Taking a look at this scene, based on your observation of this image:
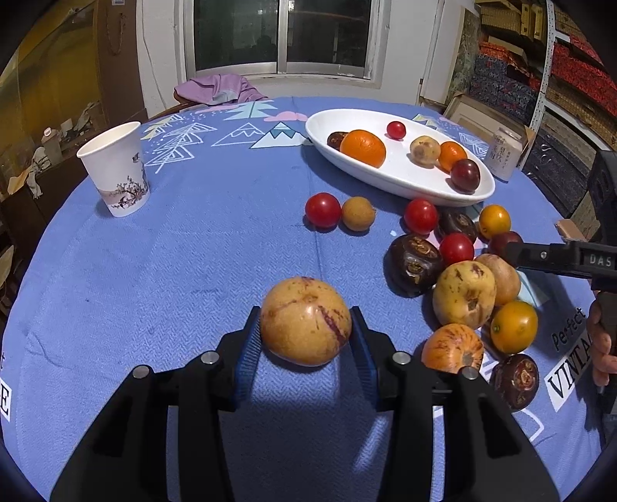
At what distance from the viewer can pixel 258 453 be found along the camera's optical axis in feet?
0.273

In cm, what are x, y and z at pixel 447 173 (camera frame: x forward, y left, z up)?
(26.7, -19.3, 10.9)

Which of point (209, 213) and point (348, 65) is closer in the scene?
point (209, 213)

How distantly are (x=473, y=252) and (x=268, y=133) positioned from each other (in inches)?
12.38

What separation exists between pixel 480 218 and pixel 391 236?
11.1 centimetres

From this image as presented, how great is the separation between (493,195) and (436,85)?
1431 millimetres

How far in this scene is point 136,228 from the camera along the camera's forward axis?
181 mm

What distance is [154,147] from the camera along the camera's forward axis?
1.014 ft

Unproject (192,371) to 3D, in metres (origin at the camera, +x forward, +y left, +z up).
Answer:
(0.068, 0.039, -0.040)

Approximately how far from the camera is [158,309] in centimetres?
13.3

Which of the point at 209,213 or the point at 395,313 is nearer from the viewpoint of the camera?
the point at 395,313

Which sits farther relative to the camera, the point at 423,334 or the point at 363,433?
the point at 423,334

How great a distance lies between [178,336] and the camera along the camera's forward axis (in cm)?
12.1

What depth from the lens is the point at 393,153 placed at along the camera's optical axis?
28.8 centimetres

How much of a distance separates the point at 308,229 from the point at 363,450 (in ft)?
0.517

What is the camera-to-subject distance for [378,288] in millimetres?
154

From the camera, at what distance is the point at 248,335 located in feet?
0.306
